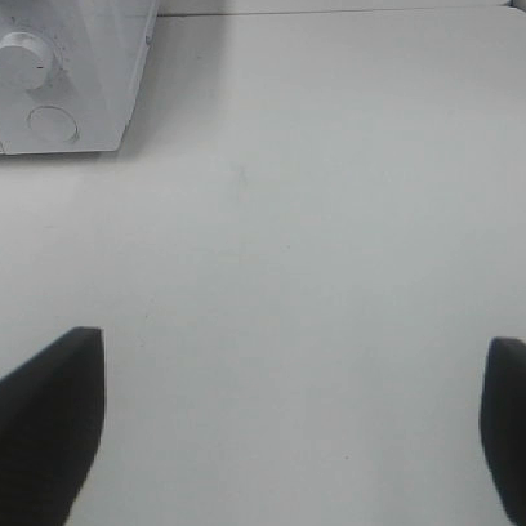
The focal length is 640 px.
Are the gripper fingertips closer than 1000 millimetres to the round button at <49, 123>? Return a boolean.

True

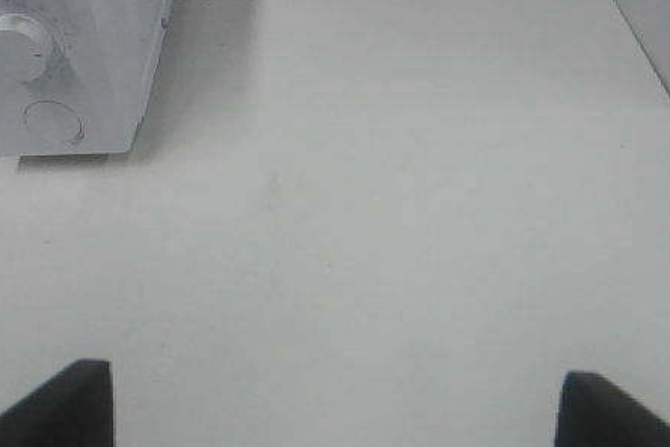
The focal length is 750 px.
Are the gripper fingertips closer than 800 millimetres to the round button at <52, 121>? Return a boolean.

True

